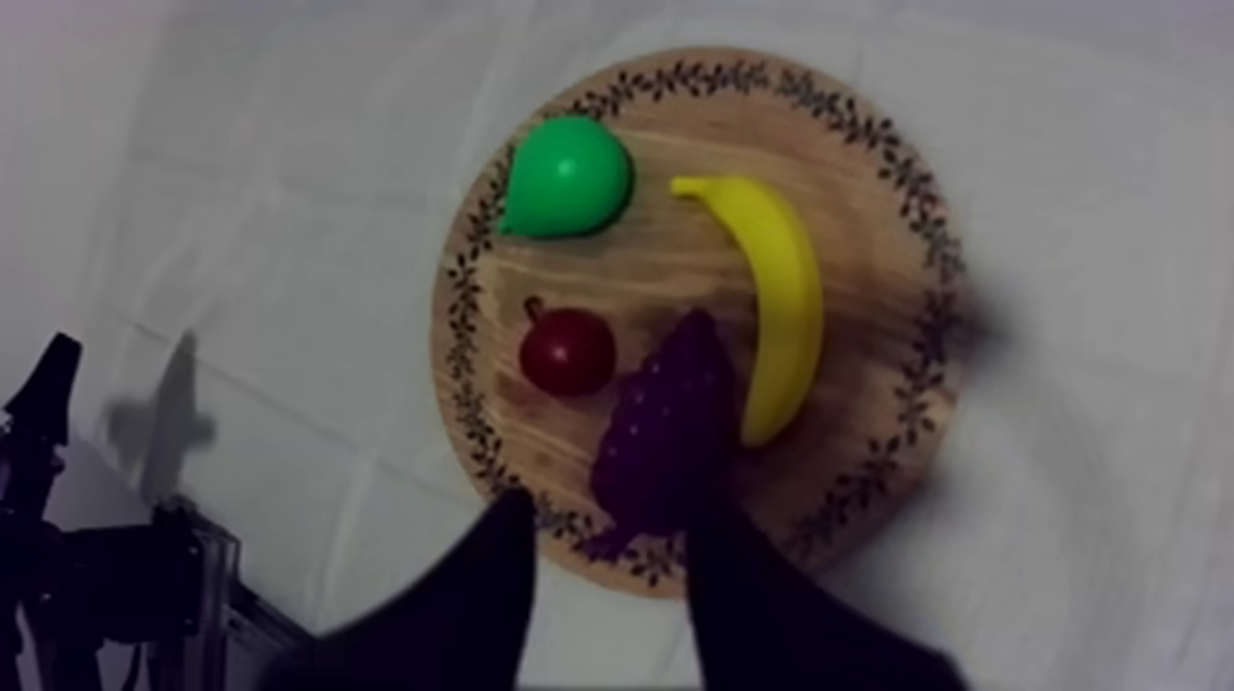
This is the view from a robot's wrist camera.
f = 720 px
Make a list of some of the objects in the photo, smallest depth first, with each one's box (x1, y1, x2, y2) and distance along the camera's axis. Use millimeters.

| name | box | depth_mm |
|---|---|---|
| purple grape bunch | [586, 309, 738, 559] | 332 |
| yellow banana | [670, 176, 825, 448] | 334 |
| round wooden board | [432, 48, 966, 597] | 336 |
| red cherry | [520, 298, 617, 397] | 361 |
| green toy fruit | [499, 116, 634, 237] | 362 |

